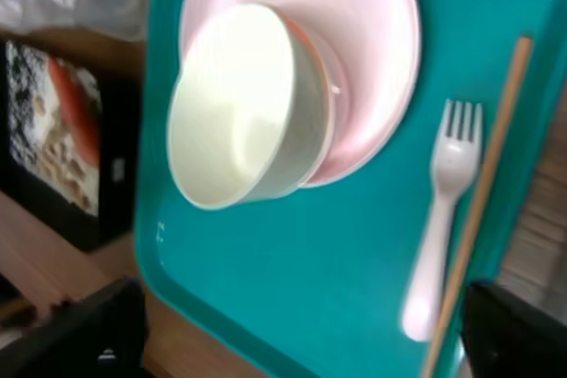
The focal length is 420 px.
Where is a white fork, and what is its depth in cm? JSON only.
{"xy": [455, 159], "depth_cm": 23.7}
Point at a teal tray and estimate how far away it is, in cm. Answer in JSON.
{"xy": [283, 270], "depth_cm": 32.7}
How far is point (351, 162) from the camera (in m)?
0.263
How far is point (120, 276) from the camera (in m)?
0.463
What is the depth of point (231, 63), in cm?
28.0
